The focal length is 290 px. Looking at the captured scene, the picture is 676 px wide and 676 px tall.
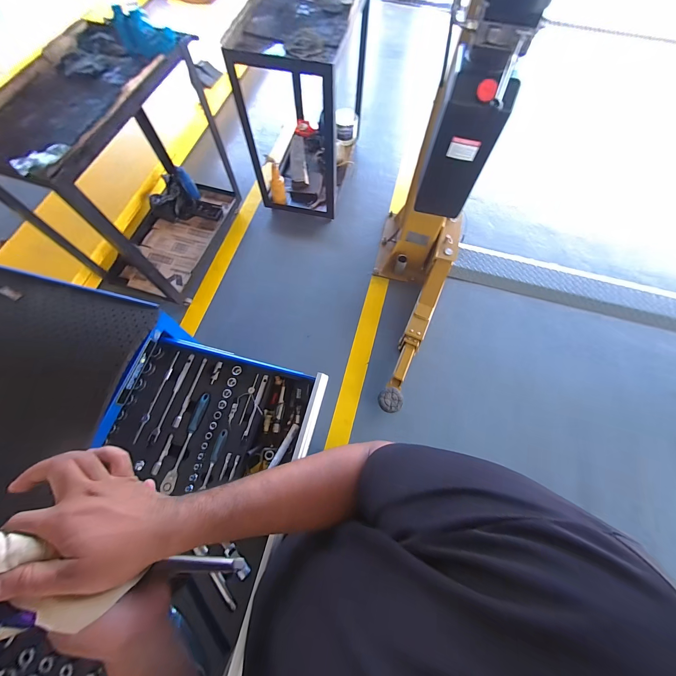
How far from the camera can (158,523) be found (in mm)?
283

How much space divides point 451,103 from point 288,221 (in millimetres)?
1354

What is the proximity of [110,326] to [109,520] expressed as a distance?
0.42 metres

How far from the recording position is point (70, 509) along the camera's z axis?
267 millimetres

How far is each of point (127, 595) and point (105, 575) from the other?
0.05 meters

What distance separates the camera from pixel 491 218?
2022 millimetres

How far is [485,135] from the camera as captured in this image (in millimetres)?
843

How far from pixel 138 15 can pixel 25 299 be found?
4.507 feet

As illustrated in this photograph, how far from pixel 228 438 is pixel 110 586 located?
324mm

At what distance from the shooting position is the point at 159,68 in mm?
1223

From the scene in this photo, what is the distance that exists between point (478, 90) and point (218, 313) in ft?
4.95

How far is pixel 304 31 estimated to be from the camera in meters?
1.37

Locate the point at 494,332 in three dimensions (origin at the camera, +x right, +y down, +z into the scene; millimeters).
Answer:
(940, -35, 1773)

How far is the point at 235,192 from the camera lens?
1915mm

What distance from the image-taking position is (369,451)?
357 millimetres

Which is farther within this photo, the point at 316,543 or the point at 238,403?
the point at 238,403

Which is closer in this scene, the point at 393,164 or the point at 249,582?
the point at 249,582

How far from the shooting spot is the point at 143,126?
5.656 ft

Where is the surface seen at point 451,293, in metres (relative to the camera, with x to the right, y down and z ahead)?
(0.689, -0.271, 1.793)

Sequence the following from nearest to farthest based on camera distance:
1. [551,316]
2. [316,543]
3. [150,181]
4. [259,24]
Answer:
[316,543] < [259,24] < [551,316] < [150,181]

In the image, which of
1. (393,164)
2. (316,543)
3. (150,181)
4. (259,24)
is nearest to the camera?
(316,543)

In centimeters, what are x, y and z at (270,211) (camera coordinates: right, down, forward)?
(-46.8, -87.3, 202.8)

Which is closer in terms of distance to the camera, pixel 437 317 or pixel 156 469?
pixel 156 469
